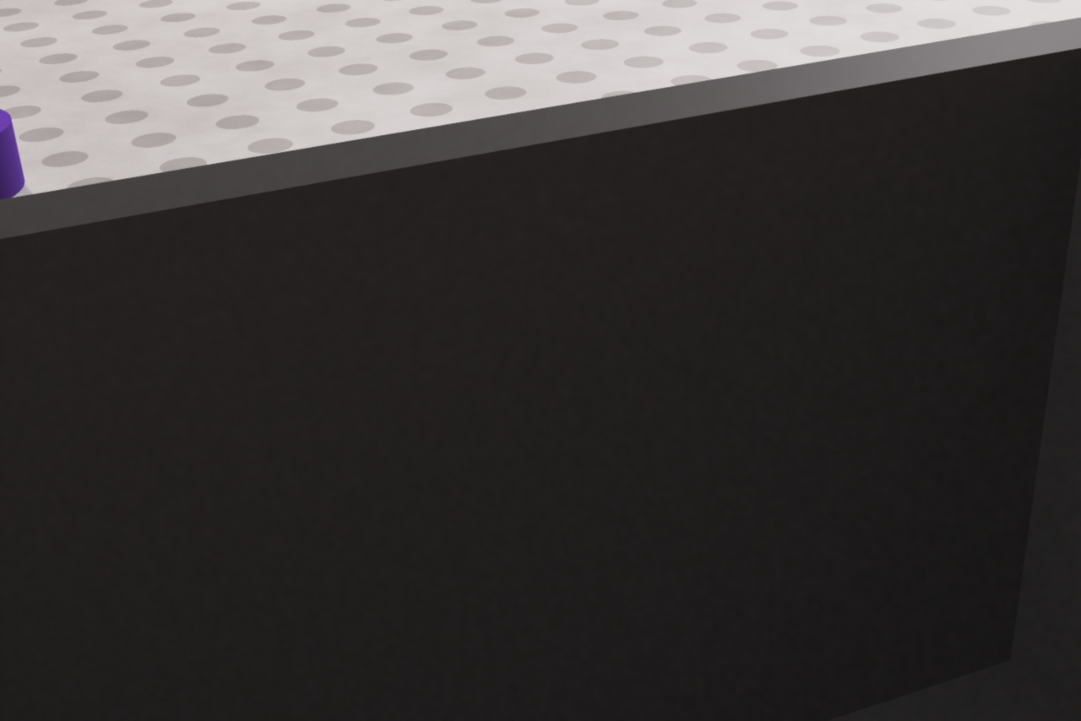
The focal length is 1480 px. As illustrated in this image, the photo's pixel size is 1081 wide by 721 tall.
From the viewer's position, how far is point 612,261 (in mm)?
204

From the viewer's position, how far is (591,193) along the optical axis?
0.198 m

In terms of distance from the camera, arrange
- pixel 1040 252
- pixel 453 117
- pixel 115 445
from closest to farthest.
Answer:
pixel 115 445
pixel 1040 252
pixel 453 117

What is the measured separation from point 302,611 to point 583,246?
0.214 feet

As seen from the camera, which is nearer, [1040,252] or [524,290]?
[524,290]

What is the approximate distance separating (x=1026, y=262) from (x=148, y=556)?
0.462 feet

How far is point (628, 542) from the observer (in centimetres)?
22.7

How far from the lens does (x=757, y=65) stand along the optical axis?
24.33 inches

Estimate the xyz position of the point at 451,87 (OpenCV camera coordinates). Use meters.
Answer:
(-0.037, -0.112, 0.608)

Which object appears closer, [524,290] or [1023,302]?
[524,290]

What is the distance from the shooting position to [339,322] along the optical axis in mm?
192

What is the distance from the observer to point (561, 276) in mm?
202

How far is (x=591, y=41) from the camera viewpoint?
0.659 metres

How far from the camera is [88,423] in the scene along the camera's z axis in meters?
0.185

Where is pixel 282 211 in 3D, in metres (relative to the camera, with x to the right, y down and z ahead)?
(-0.032, -0.018, 0.183)

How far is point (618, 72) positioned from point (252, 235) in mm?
452

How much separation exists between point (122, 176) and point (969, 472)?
369 mm

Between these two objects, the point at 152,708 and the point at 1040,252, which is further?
the point at 1040,252

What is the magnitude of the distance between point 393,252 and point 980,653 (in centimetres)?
14.5

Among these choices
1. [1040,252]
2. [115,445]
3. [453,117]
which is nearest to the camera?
[115,445]

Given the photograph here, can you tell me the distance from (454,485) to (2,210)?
2.81 inches

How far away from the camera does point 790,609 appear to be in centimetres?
24.8

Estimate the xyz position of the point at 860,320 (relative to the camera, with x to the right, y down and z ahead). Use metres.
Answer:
(0.049, -0.006, 0.226)
